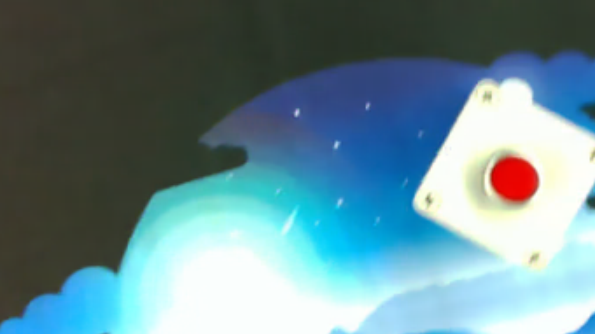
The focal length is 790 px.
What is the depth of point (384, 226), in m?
0.474
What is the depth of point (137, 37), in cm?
47.4
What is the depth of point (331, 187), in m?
0.474
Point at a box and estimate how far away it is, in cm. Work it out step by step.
Location: (459, 189)
Endpoints: (449, 135), (579, 206)
Apparent size = √((579 − 449)² + (206 − 135)²) = 148 px
Physical size ≈ 7.3 cm
Distance = focal length × physical size ÷ apparent size = 790 × 7.3 ÷ 148 = 39.0 cm
